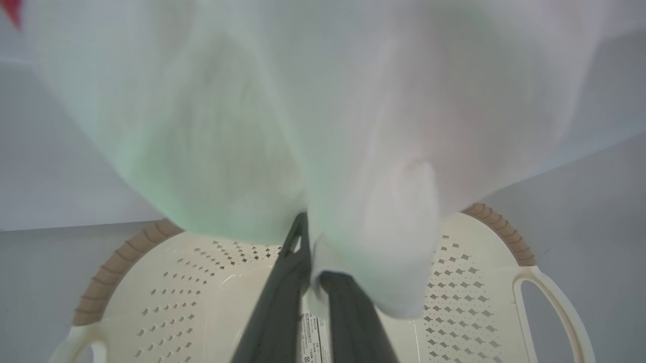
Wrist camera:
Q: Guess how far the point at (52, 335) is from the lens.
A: 233 mm
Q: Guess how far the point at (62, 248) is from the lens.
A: 257 mm
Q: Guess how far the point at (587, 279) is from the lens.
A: 380 mm
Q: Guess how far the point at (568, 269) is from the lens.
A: 378 mm
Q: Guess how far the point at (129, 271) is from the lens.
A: 154 mm
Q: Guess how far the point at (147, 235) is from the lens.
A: 153 mm
